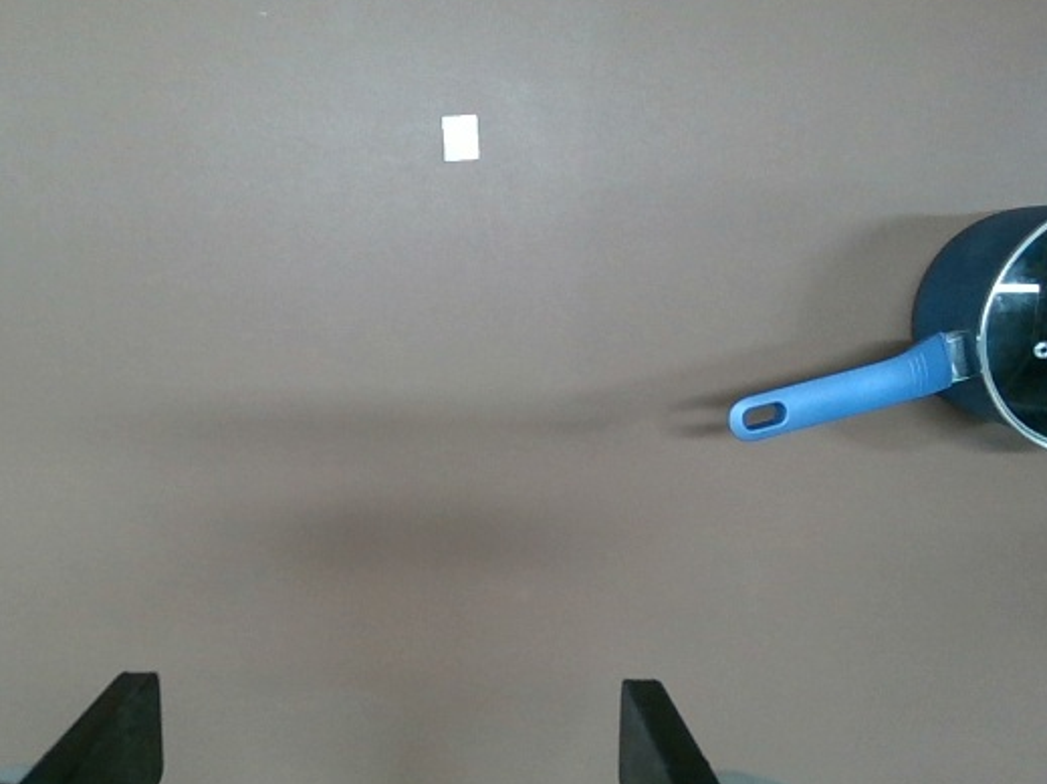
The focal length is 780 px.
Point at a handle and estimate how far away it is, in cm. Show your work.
Location: (844, 398)
Endpoints: (730, 432), (971, 352)
Size in pixels = √((971 − 730)² + (432 − 352)²) = 254 px
Physical size ≈ 16.9 cm
Depth = focal length × physical size / size in pixels = 780 × 16.9 / 254 = 51.9 cm
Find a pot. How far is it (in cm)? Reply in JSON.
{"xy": [1013, 319], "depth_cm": 54.7}
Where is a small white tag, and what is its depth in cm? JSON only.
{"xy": [460, 138], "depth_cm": 55.4}
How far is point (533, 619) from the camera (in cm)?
62.1
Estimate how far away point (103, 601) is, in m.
0.61
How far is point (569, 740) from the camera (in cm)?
64.1
